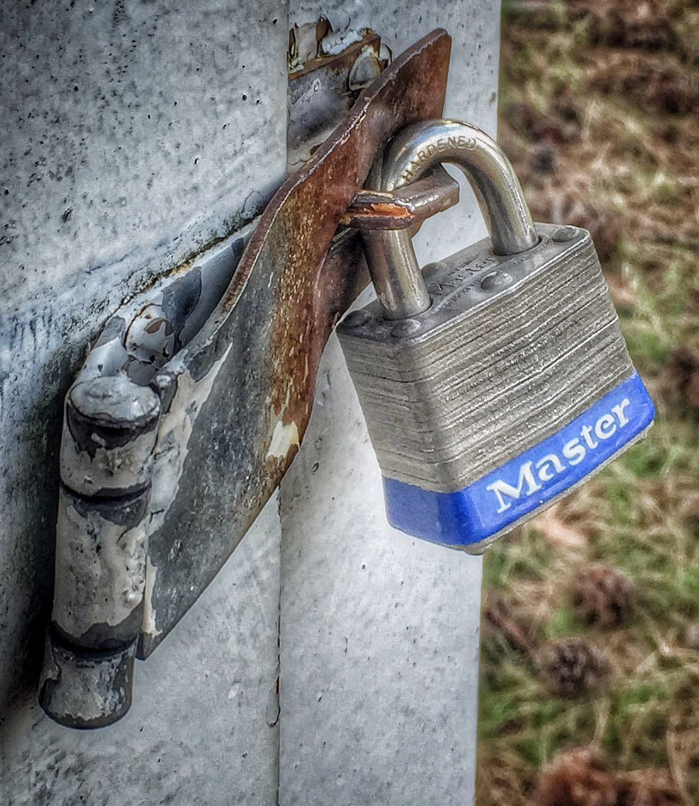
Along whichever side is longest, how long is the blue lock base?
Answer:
4.2 cm.
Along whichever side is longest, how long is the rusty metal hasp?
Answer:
10.5 cm.
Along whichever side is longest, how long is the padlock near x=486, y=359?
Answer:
6.3 cm.
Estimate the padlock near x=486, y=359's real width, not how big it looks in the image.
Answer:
4.2 cm.
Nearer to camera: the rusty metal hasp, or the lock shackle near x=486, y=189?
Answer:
The rusty metal hasp.
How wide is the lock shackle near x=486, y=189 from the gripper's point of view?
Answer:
3.0 cm.
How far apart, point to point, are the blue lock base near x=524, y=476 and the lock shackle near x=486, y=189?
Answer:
4.5 cm.
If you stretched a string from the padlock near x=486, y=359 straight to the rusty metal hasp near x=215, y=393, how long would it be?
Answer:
5.0 cm.
